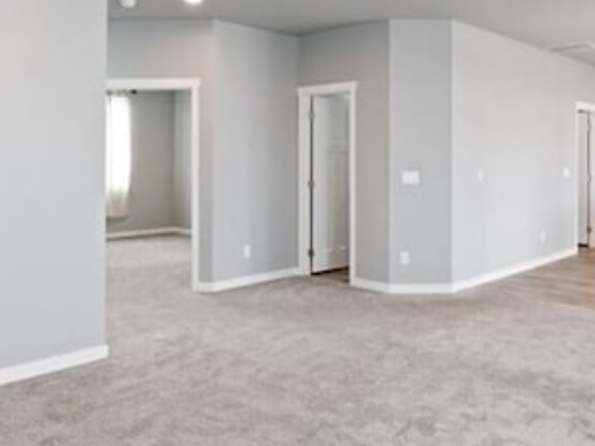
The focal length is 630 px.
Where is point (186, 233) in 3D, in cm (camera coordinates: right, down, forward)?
(-182, 15, 1062)

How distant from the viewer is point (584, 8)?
17.7 ft

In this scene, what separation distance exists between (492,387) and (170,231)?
7.91 meters

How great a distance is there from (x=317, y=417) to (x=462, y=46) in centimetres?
419

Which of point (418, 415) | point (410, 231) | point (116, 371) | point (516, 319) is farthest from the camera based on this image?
point (410, 231)

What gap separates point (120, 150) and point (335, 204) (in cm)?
446

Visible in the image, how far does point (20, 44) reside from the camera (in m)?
3.78

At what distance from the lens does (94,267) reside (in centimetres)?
422

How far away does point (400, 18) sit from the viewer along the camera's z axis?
5.91 m

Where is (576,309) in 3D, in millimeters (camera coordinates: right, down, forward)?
(2407, 734, 5409)

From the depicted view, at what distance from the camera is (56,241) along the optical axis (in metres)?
4.03

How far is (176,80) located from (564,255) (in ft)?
17.5

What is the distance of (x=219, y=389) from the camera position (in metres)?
3.74

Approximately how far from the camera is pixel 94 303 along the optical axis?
4262mm

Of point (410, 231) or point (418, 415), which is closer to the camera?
point (418, 415)

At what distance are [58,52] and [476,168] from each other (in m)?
4.22

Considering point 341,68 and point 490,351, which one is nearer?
point 490,351

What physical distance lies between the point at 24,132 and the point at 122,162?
648 centimetres

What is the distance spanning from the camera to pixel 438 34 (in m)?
5.95

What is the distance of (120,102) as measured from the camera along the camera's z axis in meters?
10.2

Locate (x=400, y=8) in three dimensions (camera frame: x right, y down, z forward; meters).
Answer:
(0.95, -1.96, 5.54)

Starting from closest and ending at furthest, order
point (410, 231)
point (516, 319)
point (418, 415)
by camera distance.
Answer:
point (418, 415) → point (516, 319) → point (410, 231)
